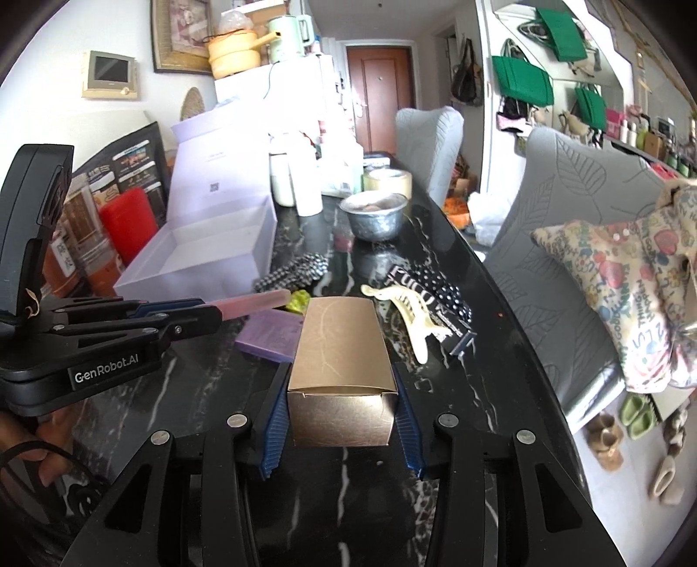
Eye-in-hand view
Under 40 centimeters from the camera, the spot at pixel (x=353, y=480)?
Yes
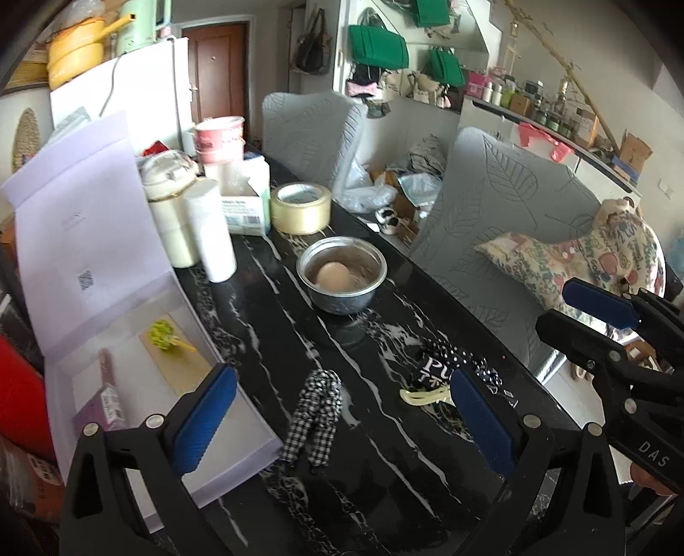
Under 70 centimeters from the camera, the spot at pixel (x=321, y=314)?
Yes
